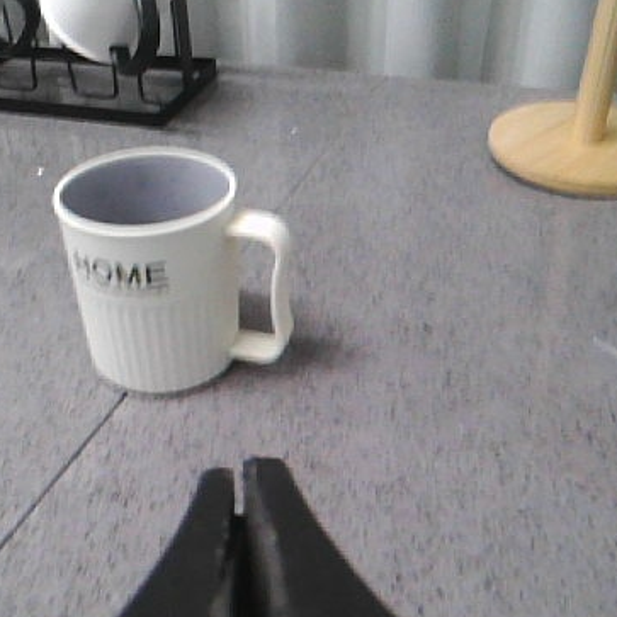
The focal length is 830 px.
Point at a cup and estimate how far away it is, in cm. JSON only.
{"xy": [153, 228], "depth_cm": 35.0}
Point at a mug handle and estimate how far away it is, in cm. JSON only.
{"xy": [255, 347], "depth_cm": 41.0}
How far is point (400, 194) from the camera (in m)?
0.560
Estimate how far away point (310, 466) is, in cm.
36.4
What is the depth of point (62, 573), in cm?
32.4
